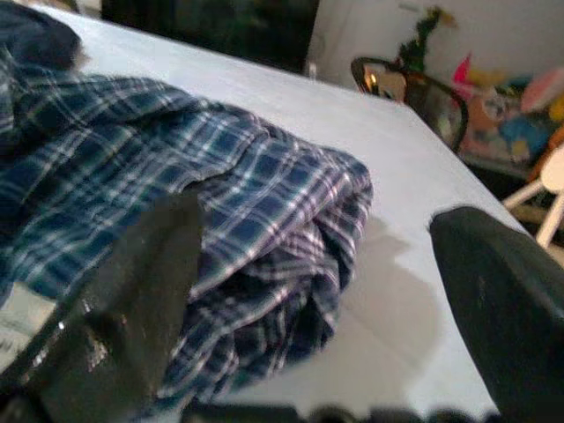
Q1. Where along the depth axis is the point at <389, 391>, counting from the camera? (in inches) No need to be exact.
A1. In this image, the depth of the point at <389, 391> is roughly 6 inches.

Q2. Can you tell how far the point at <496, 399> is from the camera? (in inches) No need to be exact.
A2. The camera sees the point at <496, 399> at a depth of 3 inches.

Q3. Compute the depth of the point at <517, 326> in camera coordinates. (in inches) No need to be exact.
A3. Along the camera's viewing axis, the point at <517, 326> is 3 inches out.

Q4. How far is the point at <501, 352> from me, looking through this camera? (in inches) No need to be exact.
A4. As far as I can tell, the point at <501, 352> is 3 inches from the camera.

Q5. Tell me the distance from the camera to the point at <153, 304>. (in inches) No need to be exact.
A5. From the viewpoint of this photo, the point at <153, 304> is 3 inches away.

